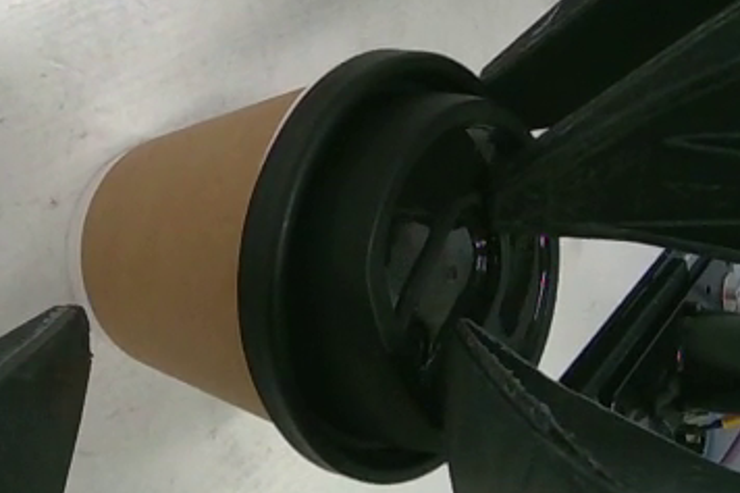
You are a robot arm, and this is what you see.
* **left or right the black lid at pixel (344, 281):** right
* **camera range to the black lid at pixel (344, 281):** 13.4cm
